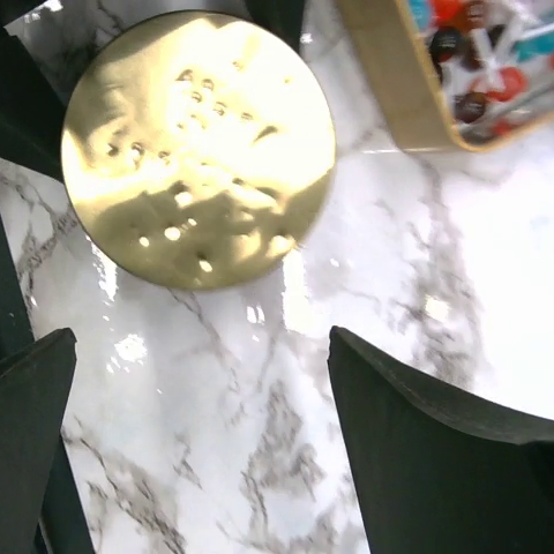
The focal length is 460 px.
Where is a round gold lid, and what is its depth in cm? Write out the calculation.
Position in the image: (199, 144)
Opposite edges: (68, 108), (325, 194)
Apparent size = sqrt((325 - 68)^2 + (194 - 108)^2) = 271 px
Physical size ≈ 8.0 cm
Distance = focal length * physical size / apparent size = 460 * 8.0 / 271 = 13.6 cm
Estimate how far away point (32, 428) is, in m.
0.114
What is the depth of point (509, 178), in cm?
20.8
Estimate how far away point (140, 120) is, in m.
0.133
